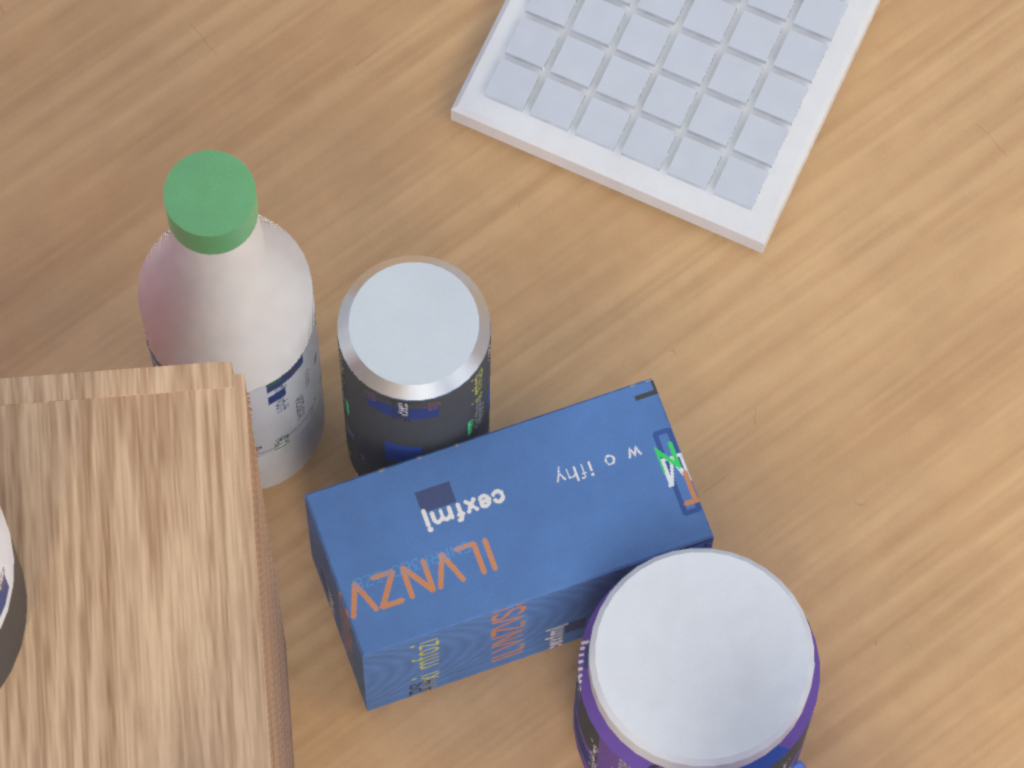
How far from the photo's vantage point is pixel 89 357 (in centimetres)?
161.7

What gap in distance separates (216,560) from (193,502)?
1.9cm

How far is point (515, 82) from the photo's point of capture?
163.6 centimetres

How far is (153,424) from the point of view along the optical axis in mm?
1282

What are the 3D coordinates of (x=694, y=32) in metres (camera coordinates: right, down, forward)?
(0.070, -0.134, 1.644)

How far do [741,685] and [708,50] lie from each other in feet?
0.927

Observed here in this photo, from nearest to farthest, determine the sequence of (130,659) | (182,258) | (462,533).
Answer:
(130,659)
(182,258)
(462,533)

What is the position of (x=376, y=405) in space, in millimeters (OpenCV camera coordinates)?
(-47, 7, 1492)

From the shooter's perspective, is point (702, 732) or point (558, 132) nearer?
point (702, 732)

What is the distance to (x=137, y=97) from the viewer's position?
64.98 inches

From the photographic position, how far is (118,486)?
1.276 meters

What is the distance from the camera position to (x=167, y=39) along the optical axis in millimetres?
1658

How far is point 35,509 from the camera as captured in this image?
4.177 ft

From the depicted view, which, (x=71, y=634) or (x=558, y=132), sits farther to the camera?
(x=558, y=132)

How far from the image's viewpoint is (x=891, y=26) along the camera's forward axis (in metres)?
1.663

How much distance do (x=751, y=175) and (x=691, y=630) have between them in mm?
218

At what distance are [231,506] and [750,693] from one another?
0.271m
